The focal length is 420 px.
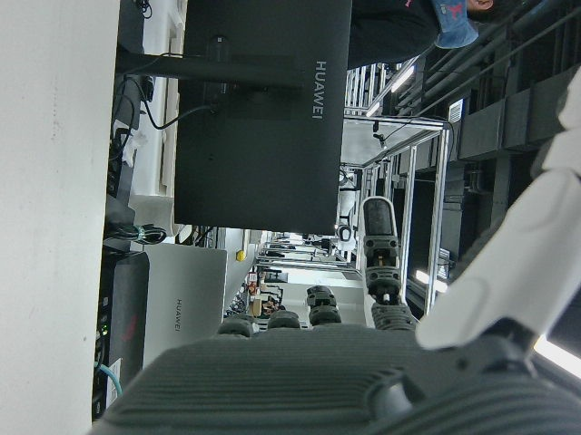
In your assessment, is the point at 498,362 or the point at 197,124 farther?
the point at 197,124

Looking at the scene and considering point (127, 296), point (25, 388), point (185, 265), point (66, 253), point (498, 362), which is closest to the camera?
point (498, 362)

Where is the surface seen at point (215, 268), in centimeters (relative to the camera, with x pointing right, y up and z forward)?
(-15.8, -10.0, 88.1)

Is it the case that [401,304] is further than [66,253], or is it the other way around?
[66,253]

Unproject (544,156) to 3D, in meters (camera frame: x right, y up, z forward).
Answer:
(0.062, 0.016, 0.102)

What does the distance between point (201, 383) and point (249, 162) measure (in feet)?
2.290

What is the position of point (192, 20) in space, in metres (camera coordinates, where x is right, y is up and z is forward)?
(-0.187, 0.378, 0.792)

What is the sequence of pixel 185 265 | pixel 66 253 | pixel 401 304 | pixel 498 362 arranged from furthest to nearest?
pixel 185 265 > pixel 66 253 > pixel 401 304 > pixel 498 362

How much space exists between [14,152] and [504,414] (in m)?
0.420

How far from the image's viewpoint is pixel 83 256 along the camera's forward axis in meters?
0.510

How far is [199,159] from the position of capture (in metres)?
0.783

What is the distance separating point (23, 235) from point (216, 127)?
0.441 m

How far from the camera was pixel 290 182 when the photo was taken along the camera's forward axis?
760mm

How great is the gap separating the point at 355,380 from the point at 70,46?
48.6cm

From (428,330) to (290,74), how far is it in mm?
662

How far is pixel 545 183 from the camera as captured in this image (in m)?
0.096

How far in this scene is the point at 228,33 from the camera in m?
0.778

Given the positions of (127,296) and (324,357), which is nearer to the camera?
(324,357)

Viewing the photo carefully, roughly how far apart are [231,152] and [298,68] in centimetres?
19.4

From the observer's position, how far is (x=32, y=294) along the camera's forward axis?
41.4 cm

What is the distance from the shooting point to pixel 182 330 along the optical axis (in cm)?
90.3

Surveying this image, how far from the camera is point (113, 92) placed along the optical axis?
687 mm

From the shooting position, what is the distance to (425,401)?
7.7 centimetres
